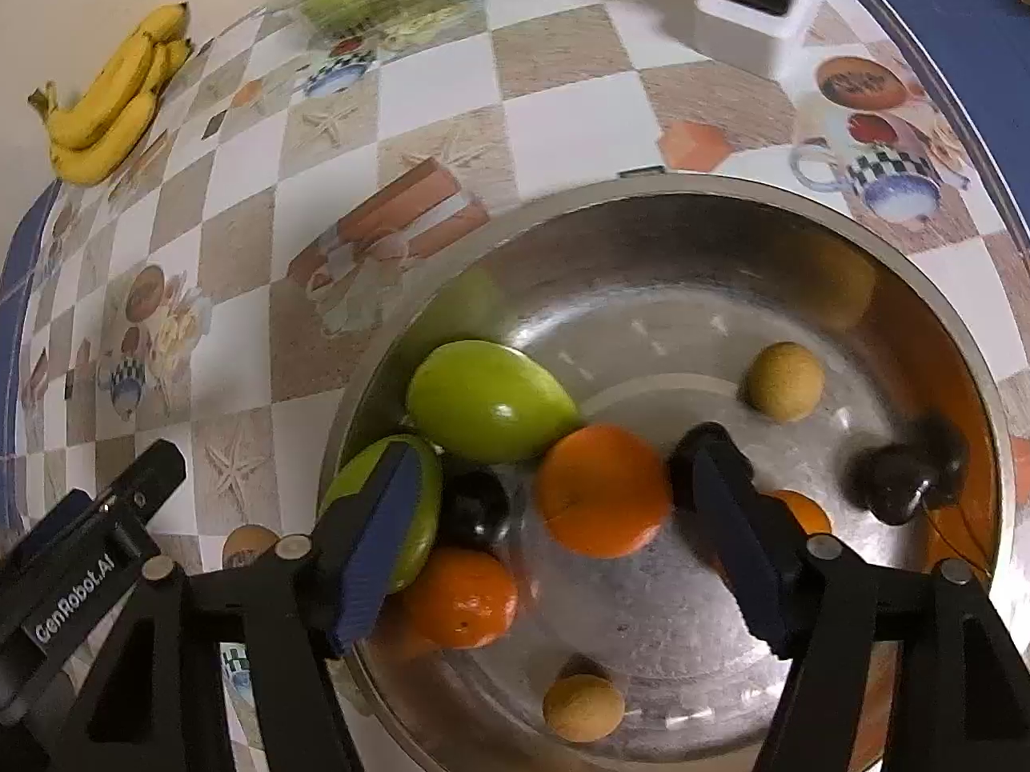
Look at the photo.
How wide does the orange measure? No need to be exact. 4 cm.
Please give distance of the steel bowl at (x=957, y=334) from the white block at (x=748, y=37). No need to be exact. 16 cm.
distance camera the white block
No need to be exact. 18 cm.
